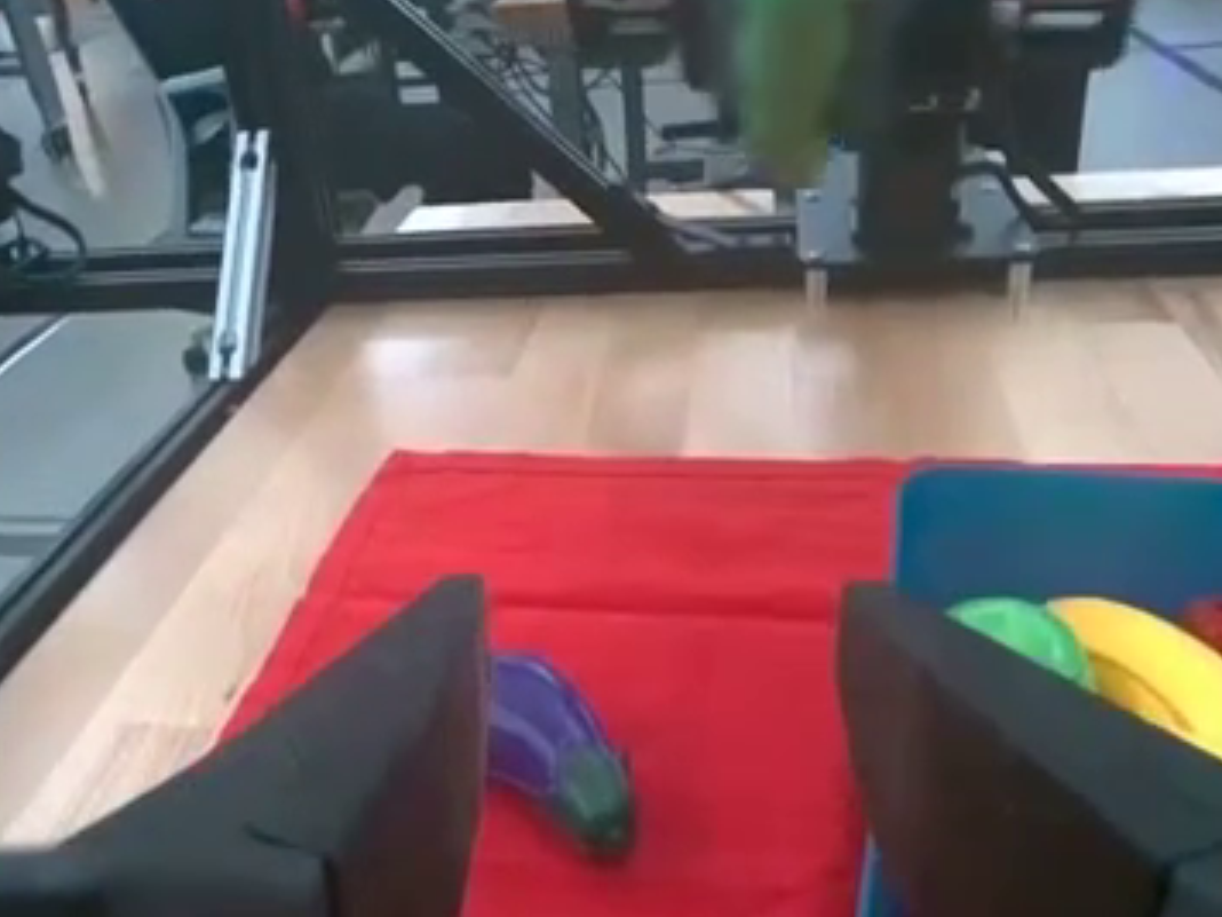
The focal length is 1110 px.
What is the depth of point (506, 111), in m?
0.606
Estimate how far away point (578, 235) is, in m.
0.670
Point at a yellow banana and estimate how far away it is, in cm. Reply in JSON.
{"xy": [1165, 678], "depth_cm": 29.0}
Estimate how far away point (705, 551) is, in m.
0.418
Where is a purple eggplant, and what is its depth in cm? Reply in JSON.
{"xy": [557, 764], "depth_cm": 30.3}
